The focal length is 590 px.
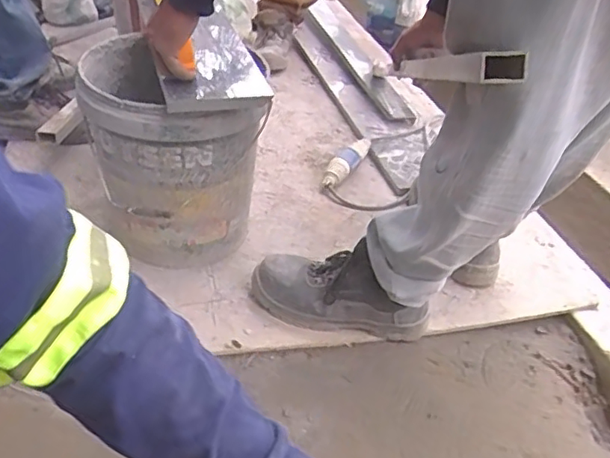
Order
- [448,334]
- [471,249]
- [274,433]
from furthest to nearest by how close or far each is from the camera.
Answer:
[448,334]
[471,249]
[274,433]

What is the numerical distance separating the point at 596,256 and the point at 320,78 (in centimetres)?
89.3

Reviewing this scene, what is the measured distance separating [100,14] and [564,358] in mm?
1695

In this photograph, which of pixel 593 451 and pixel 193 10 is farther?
pixel 593 451

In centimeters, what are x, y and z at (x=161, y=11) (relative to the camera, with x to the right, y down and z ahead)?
(-18.7, -28.4, 77.4)

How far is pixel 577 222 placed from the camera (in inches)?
63.23

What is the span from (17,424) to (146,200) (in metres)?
0.375

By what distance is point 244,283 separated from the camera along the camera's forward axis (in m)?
1.046

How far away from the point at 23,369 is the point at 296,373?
575mm

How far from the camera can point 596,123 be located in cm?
75.8

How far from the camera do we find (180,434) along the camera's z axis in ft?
1.263

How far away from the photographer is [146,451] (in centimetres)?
40.5

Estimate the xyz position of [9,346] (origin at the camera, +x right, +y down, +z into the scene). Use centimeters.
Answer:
(-16.9, 6.7, 33.9)

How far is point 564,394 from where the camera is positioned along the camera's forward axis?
94.3 centimetres

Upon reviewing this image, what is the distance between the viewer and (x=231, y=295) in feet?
3.291

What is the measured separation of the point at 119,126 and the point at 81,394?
0.569m

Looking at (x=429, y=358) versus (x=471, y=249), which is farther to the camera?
(x=429, y=358)

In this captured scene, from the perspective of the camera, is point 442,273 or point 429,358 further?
point 429,358

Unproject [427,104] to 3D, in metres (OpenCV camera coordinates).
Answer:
(0.347, -0.353, 1.682)

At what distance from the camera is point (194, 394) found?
0.393 m

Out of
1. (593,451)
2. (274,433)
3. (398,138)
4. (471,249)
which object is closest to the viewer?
(274,433)

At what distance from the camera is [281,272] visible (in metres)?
0.964

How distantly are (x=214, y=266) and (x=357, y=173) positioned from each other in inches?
16.99
